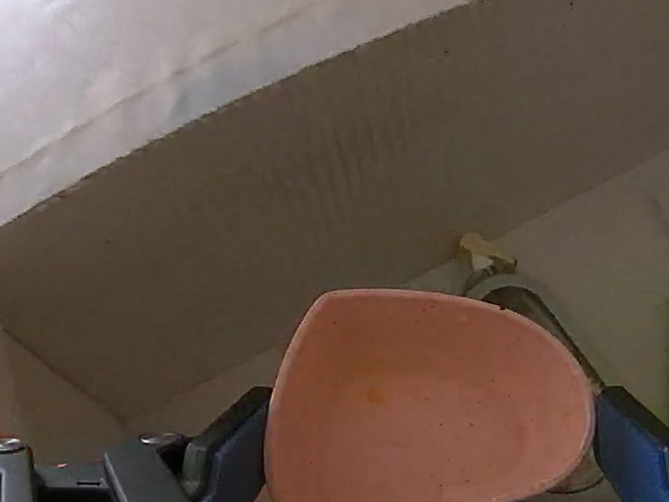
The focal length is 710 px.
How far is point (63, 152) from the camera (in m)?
0.28
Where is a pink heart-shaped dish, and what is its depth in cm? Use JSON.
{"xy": [415, 410], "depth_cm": 14.5}
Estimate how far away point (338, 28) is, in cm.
31.3
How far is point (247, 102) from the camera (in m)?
0.15
